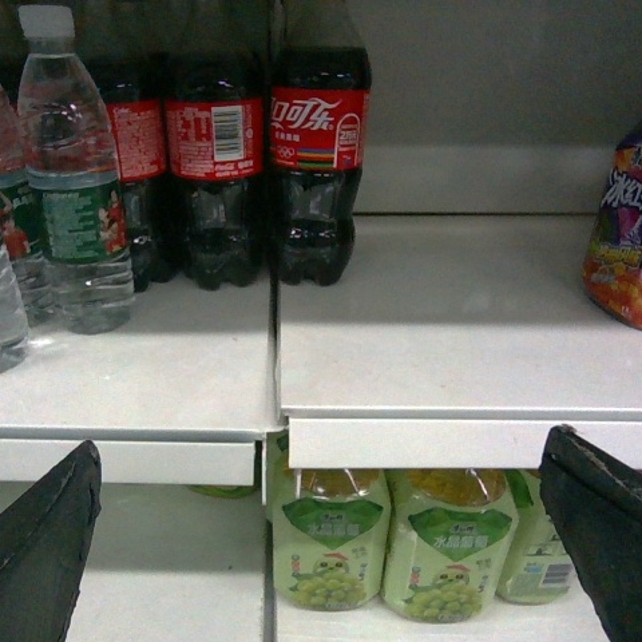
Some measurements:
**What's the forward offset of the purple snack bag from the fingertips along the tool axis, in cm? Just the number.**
29.2

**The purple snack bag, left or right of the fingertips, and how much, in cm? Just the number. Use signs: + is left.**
-25.4

